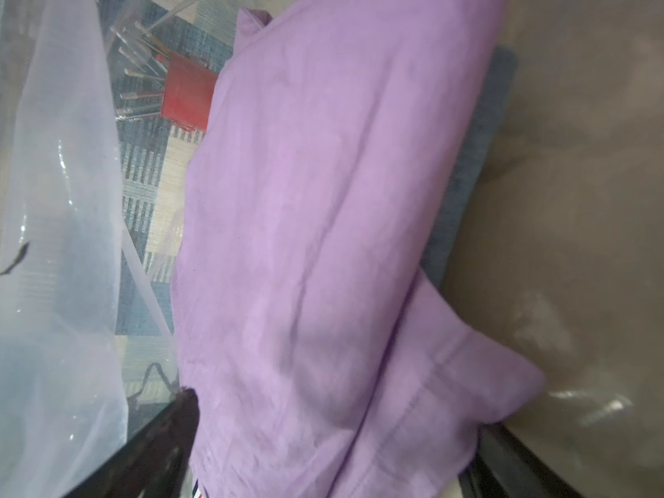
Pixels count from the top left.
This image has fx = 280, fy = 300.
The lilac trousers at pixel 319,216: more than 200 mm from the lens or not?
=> no
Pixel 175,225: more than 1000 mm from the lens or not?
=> no
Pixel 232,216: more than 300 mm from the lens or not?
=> no
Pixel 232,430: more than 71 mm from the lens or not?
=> yes
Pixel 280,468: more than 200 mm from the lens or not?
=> no
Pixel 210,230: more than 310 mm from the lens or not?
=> no
